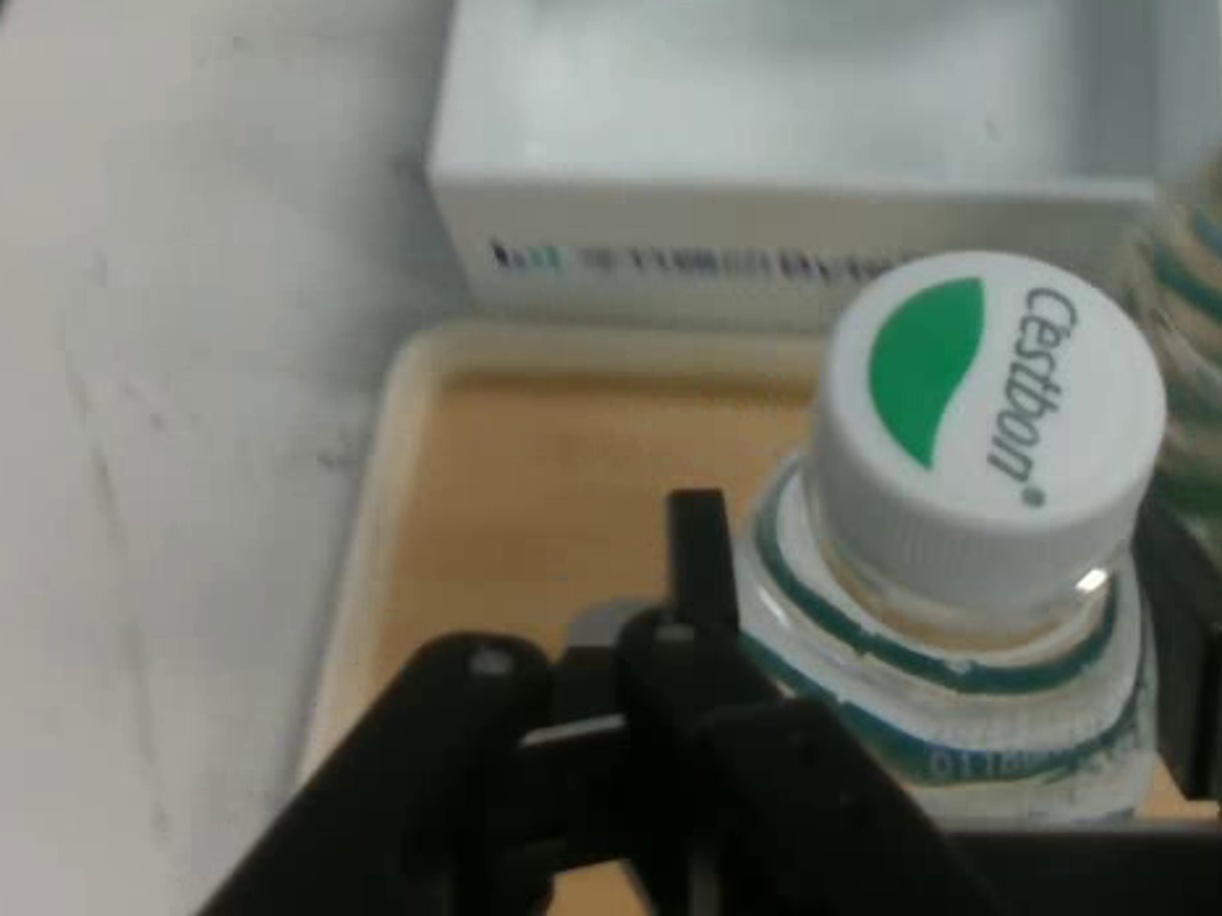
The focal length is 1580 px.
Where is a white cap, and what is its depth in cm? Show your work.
Pixel: (985, 443)
Endpoints: (960, 608), (1014, 257)
Span in the image = sqrt((1014 - 960)**2 + (608 - 257)**2) = 355 px
Actual span ~ 3.6 cm
Depth = focal length * actual span / span in the image = 1580 * 3.6 / 355 = 16.0 cm
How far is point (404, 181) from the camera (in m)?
0.485
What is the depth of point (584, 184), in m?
0.388
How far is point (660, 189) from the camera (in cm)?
38.7
